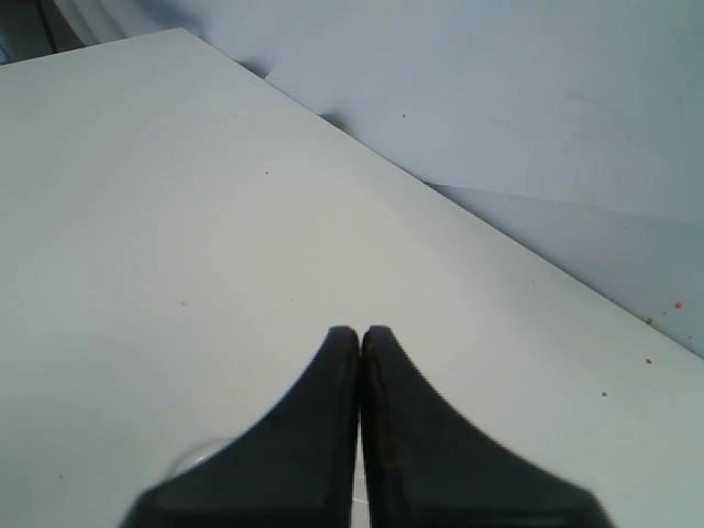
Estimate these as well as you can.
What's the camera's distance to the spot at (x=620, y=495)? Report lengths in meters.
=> 0.332
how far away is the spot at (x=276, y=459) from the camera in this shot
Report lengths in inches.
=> 2.6
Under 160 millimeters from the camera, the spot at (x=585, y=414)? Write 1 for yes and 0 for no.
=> 0
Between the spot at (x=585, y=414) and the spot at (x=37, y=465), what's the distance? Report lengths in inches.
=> 14.0
